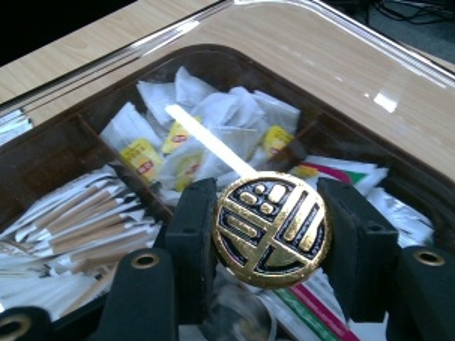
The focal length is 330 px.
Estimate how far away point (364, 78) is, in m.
0.336
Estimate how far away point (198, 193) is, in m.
0.090
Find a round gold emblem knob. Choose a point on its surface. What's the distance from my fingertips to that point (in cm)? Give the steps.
Where the fingertips would meet: at (264, 199), depth: about 11.2 cm
Round gold emblem knob: at (271, 233), depth: about 8.6 cm
Forward = object depth - fingertip depth = 8.6 - 11.2 = -2.6 cm
Right of the fingertips: about 0.0 cm
Down from the fingertips: about 0.8 cm
Total distance = sqrt(forward^2 + right^2 + down^2) = sqrt((-2.6)^2 + 0.0^2 + 0.8^2) = 2.7 cm
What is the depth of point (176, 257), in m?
0.070
